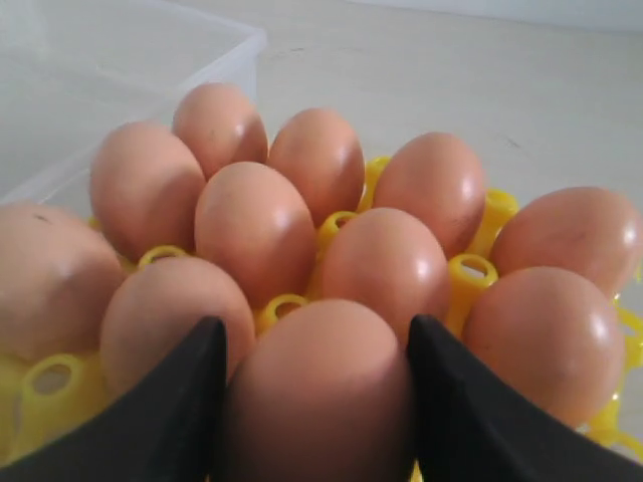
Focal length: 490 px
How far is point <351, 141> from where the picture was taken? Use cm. 19.9
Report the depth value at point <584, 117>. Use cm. 35.5
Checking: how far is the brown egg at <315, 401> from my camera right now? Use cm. 8.7
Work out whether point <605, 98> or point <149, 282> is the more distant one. point <605, 98>
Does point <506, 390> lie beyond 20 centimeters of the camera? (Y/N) N
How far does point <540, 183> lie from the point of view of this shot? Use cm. 29.4
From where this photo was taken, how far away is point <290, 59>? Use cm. 40.4
